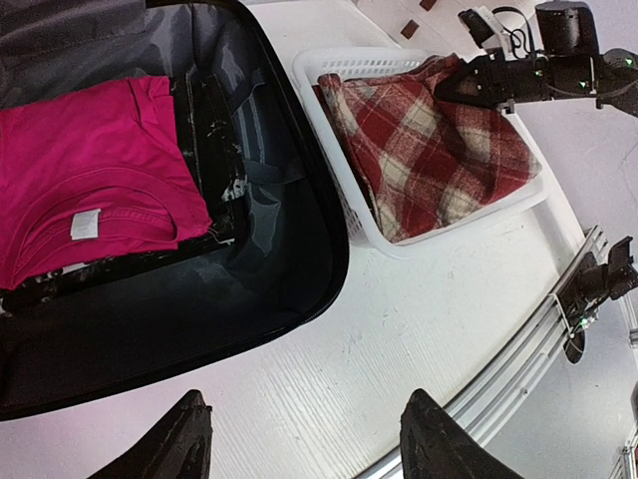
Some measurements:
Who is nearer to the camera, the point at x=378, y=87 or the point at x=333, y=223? the point at x=333, y=223
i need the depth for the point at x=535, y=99 0.326m
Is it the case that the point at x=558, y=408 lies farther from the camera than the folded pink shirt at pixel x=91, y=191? yes
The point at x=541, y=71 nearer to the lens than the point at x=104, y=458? no
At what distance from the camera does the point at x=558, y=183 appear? 0.622m
